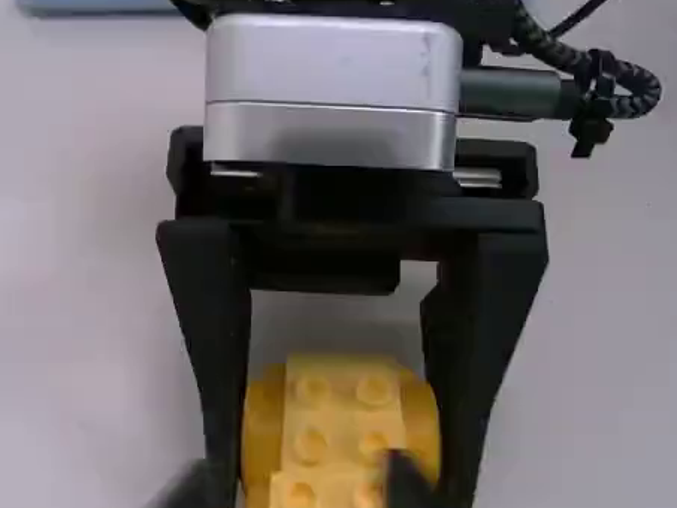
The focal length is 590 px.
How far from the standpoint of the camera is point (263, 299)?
0.232 meters

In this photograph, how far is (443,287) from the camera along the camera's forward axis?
0.599 feet

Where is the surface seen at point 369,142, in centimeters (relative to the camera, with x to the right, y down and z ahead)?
(0.5, -1.9, 9.9)

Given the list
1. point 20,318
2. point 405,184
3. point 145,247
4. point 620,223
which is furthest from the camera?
point 620,223

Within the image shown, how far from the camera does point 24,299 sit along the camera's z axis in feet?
0.740

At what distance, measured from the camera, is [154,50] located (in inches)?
14.79

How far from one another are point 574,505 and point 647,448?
0.117ft

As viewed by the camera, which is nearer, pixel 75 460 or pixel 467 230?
pixel 467 230

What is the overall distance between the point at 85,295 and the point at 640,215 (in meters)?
0.251

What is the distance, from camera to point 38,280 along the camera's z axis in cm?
23.3

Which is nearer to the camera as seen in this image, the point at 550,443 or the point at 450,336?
the point at 450,336

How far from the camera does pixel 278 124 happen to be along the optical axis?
3.86 inches

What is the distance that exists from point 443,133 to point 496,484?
13.0 centimetres

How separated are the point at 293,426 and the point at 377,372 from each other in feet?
0.088

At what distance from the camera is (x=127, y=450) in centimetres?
18.4

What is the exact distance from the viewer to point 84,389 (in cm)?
19.9

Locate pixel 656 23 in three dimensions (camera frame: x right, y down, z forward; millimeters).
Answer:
(226, -165, 435)

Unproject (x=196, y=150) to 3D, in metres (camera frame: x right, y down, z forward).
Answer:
(-0.038, -0.028, 0.154)

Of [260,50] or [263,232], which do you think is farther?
[263,232]

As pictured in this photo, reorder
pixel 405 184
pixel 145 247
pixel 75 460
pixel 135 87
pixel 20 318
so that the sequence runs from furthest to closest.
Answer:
1. pixel 135 87
2. pixel 145 247
3. pixel 20 318
4. pixel 75 460
5. pixel 405 184

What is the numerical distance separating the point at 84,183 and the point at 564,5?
1.216 feet

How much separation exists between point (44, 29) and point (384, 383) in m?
0.373

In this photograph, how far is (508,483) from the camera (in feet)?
0.608
